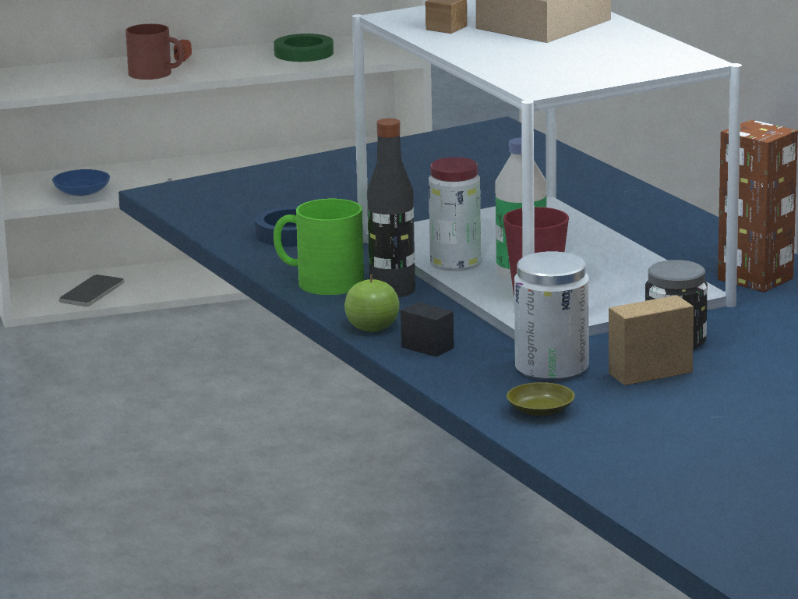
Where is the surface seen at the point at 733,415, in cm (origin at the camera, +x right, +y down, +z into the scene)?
(39.1, 13.5, 321.8)

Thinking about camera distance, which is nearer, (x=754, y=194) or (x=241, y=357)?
(x=754, y=194)

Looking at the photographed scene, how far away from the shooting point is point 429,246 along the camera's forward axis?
3.741m

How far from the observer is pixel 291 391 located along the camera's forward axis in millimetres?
4910

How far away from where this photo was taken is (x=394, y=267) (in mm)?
3584

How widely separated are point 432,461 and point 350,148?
667mm

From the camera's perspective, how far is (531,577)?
4209mm

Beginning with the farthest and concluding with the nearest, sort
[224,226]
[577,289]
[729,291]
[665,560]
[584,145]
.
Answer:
[584,145], [224,226], [729,291], [577,289], [665,560]

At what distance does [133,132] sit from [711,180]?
44.85 inches

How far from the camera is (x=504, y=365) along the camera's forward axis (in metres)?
3.376

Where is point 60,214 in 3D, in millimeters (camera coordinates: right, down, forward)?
(-666, -168, 5421)

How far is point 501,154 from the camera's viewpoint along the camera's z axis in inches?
163.37

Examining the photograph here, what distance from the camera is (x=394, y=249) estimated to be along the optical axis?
357.5 cm

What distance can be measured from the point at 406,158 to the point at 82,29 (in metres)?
1.353

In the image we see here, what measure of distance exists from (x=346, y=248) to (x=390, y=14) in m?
0.334

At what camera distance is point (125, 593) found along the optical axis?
13.751ft

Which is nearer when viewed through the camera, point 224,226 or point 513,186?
point 513,186
